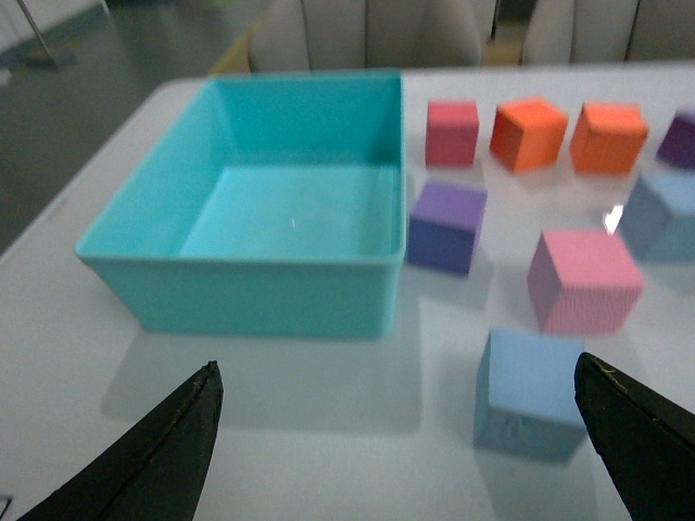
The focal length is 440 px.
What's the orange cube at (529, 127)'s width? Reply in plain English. I'd say 8.0 cm.
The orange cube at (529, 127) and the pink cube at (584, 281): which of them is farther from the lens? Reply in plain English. The orange cube is further.
